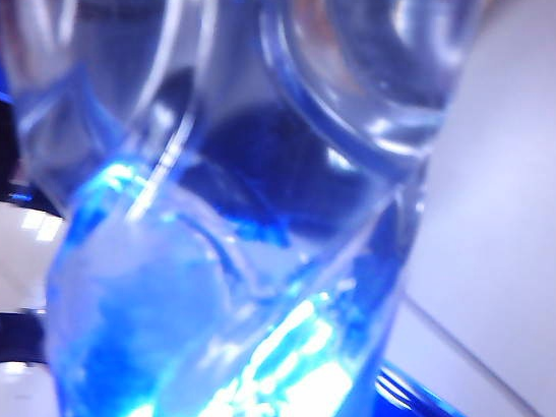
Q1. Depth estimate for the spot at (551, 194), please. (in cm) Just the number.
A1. 36.9

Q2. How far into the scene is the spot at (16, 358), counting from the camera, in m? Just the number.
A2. 0.539

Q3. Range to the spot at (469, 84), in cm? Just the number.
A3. 41.4

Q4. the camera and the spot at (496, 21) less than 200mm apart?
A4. no

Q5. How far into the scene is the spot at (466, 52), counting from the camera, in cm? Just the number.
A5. 42.0

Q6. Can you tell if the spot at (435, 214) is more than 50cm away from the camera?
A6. no

